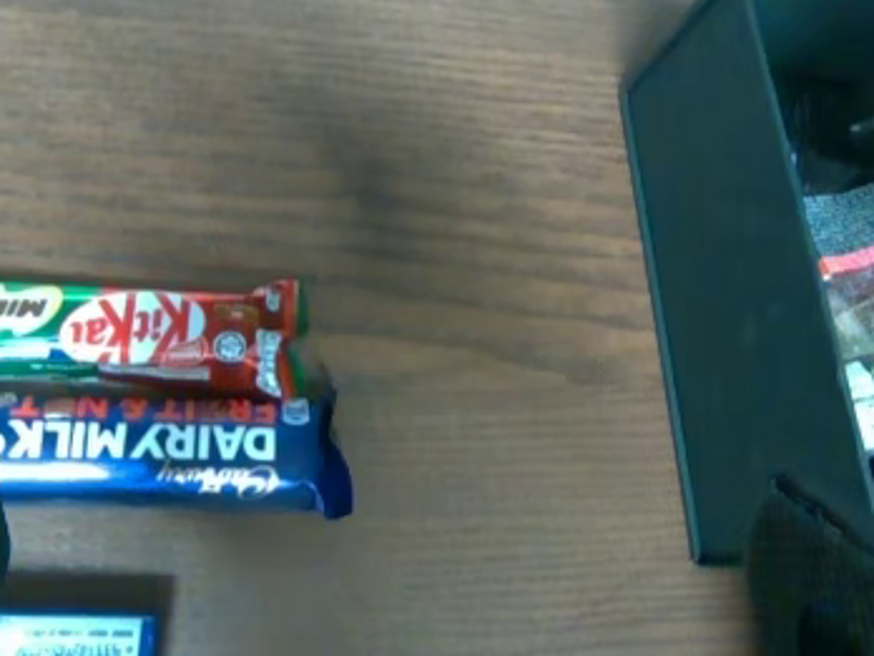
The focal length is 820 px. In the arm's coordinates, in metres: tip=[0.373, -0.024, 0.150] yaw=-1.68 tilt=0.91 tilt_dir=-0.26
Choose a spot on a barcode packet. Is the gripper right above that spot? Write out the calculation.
Barcode packet: pixel (76, 642)
Going straight down, the gripper lands at: (258, 570)
Offset right in the image ~ -0.046 m
Offset up in the image ~ -0.019 m
Image right, in the arm's axes = (cos(yaw), sin(yaw)) = (cos(-1.68), sin(-1.68)) = (-0.109, -0.994)
Image up, in the arm's axes = (-sin(yaw), cos(yaw)) = (0.994, -0.109)
Move = offset right * image right + offset up * image up = -0.046 * (-0.109, -0.994) + (-0.019) * (0.994, -0.109) = (-0.014, 0.048) m
Target = tip + move = (0.373, -0.024) + (-0.014, 0.048) = (0.359, 0.024) m
Length of the move = sqrt((-0.014)**2 + 0.048**2) = 0.050 m
Lined up (within 0.02 m)? 0.050 >= 0.02, so no
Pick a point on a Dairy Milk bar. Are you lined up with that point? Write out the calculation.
Dairy Milk bar: pixel (76, 448)
Going straight down, the gripper lands at: (258, 570)
Offset right in the image ~ -0.053 m
Offset up in the image ~ 0.028 m
Image right, in the arm's axes = (cos(yaw), sin(yaw)) = (cos(-1.68), sin(-1.68)) = (-0.109, -0.994)
Image up, in the arm's axes = (-sin(yaw), cos(yaw)) = (0.994, -0.109)
Move = offset right * image right + offset up * image up = -0.053 * (-0.109, -0.994) + 0.028 * (0.994, -0.109) = (0.034, 0.050) m
Target = tip + move = (0.373, -0.024) + (0.034, 0.050) = (0.407, 0.026) m
Length of the move = sqrt(0.034**2 + 0.050**2) = 0.060 m
Lined up (within 0.02 m)? 0.060 >= 0.02, so no
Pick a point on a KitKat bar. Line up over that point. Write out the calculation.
KitKat bar: pixel (76, 315)
Going straight down, the gripper lands at: (258, 570)
Offset right in the image ~ -0.059 m
Offset up in the image ~ 0.066 m
Image right, in the arm's axes = (cos(yaw), sin(yaw)) = (cos(-1.68), sin(-1.68)) = (-0.109, -0.994)
Image up, in the arm's axes = (-sin(yaw), cos(yaw)) = (0.994, -0.109)
Move = offset right * image right + offset up * image up = -0.059 * (-0.109, -0.994) + 0.066 * (0.994, -0.109) = (0.072, 0.051) m
Target = tip + move = (0.373, -0.024) + (0.072, 0.051) = (0.445, 0.027) m
Length of the move = sqrt(0.072**2 + 0.051**2) = 0.088 m
Already lined up (within 0.02 m)? 0.088 >= 0.02, so no
